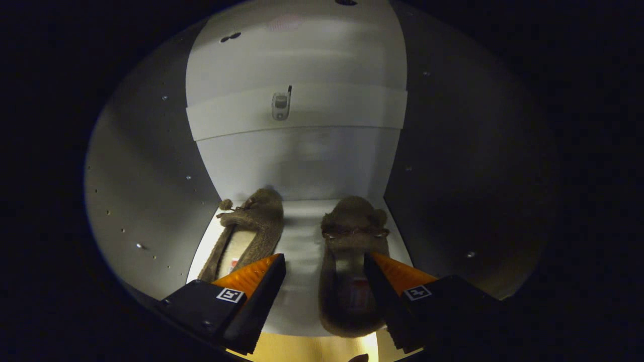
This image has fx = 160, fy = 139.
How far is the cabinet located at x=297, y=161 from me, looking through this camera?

Looks like 0.235 meters.

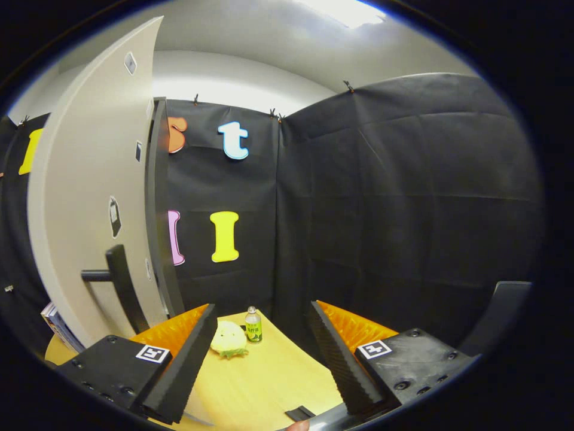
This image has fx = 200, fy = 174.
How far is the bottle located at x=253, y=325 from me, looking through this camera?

Looks like 0.598 meters.

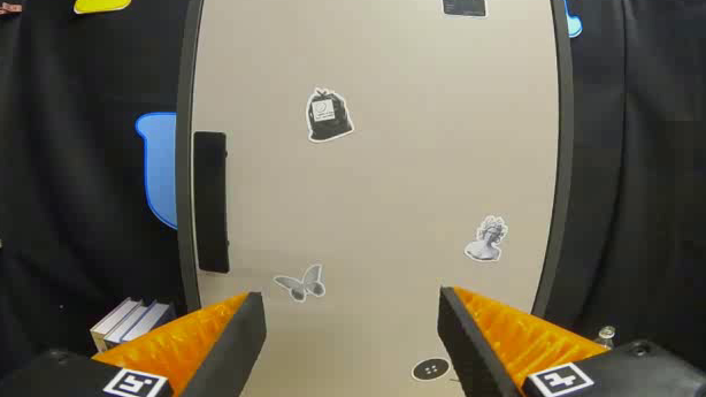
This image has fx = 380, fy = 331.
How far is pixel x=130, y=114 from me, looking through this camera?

Looks like 0.696 meters.

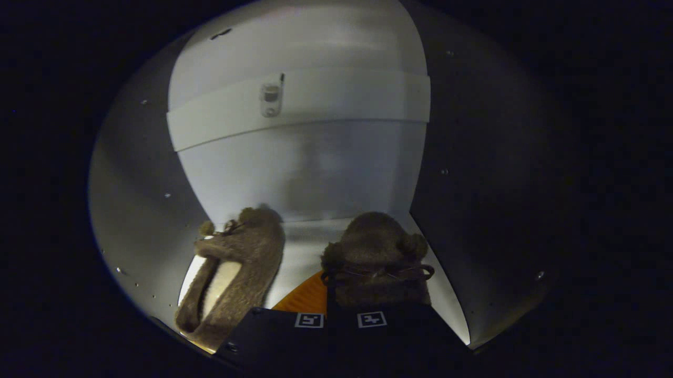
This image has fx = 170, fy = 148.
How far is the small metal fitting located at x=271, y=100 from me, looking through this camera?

Looks like 0.129 meters.

